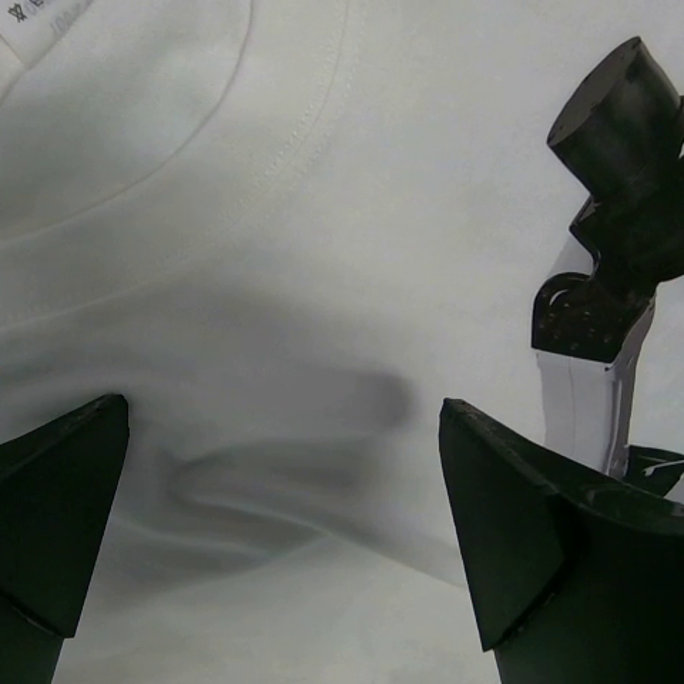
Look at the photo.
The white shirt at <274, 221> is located 4.9 cm from the end effector's fingertips.
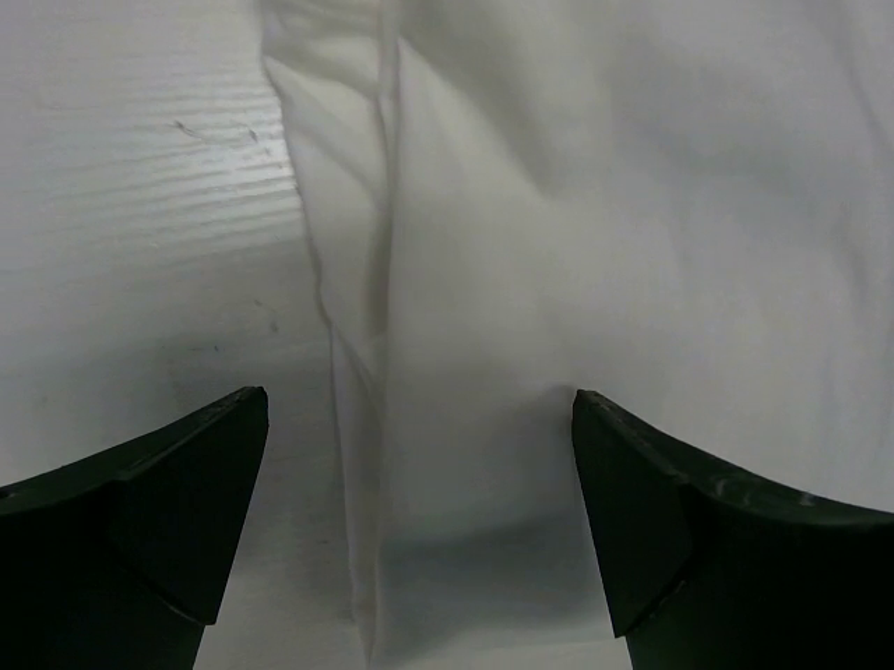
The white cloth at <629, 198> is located 8.2 cm from the end effector's fingertips.
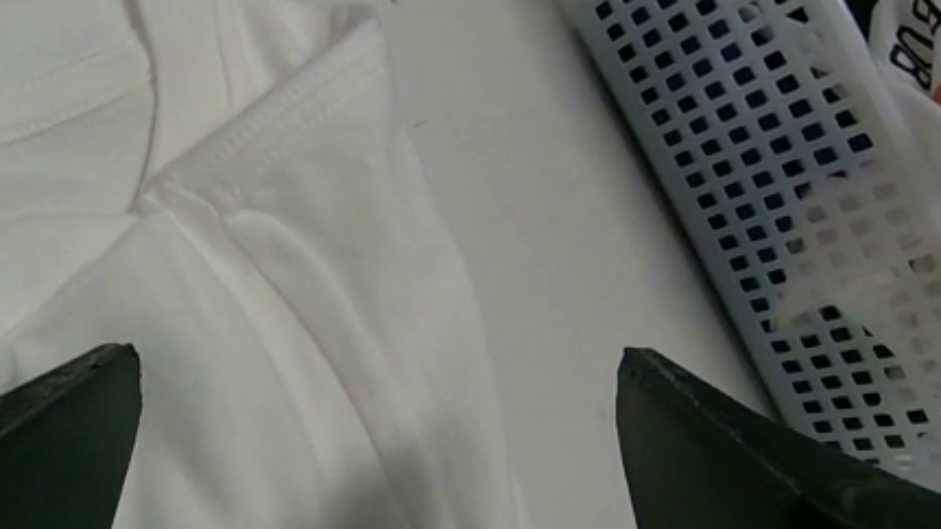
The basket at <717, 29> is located 25.4 cm from the end effector's fingertips.
